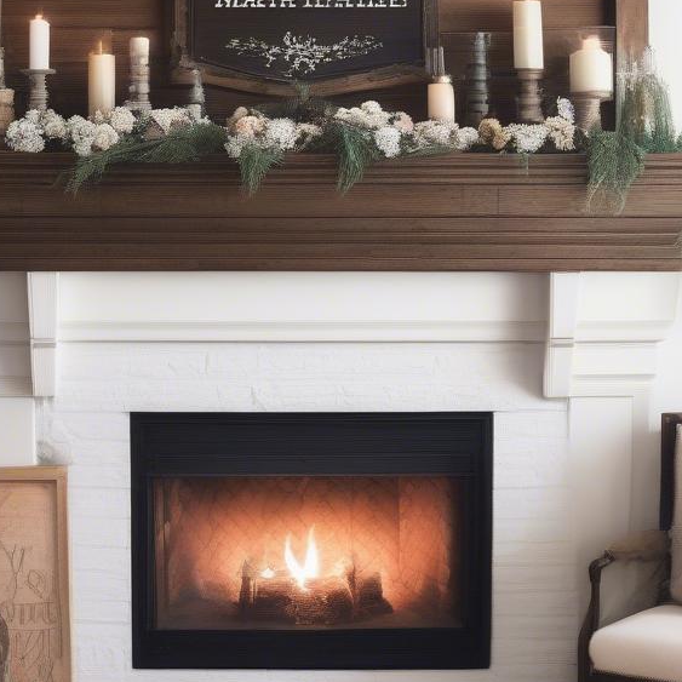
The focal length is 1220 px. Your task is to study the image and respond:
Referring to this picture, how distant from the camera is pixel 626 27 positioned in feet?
11.1

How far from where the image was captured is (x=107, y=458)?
340 centimetres

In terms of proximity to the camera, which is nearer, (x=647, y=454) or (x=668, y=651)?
(x=668, y=651)

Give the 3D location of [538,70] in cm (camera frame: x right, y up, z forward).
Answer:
(52, 71, 323)

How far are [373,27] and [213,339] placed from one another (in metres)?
0.98

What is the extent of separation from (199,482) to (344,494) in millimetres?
428

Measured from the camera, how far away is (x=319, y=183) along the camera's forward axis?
3.16m

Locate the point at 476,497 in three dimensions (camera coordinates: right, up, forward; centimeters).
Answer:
(39, -45, 351)

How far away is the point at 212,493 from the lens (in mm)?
3549

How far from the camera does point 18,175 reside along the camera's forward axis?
10.3 feet

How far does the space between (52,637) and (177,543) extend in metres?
0.44

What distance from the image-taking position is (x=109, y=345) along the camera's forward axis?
133 inches

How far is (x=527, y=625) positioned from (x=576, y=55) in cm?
158

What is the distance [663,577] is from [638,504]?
211mm

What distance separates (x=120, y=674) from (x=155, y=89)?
5.42 feet

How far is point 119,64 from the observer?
3381 mm

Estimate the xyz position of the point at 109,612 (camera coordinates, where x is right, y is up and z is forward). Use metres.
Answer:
(-0.65, -0.77, 3.43)

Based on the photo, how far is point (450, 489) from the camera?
140 inches

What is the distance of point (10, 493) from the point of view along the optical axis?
335cm
